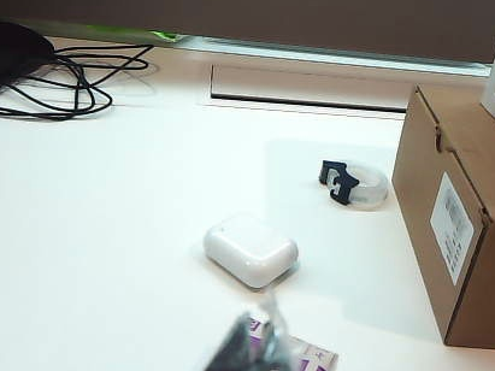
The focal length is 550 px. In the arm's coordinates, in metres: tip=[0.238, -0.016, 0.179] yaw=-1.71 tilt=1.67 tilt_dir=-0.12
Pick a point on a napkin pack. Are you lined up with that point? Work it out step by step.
Napkin pack: pixel (304, 367)
Spot straight below the gripper: below the image
Gap right in the image: about 0.022 m
Gap up in the image: about 0.113 m
Image right, in the arm's axes = (cos(yaw), sin(yaw)) = (cos(-1.71), sin(-1.71)) = (-0.139, -0.990)
Image up, in the arm's axes = (-sin(yaw), cos(yaw)) = (0.990, -0.139)
Move = gap right * image right + gap up * image up = 0.022 * (-0.139, -0.990) + 0.113 * (0.990, -0.139) = (0.109, -0.037) m
Goal = tip + move = (0.238, -0.016) + (0.109, -0.037) = (0.347, -0.053) m
Distance to move = sqrt(0.109^2 + (-0.037)^2) = 0.115 m
Lined up (within 0.02 m)? 0.115 >= 0.02, so no
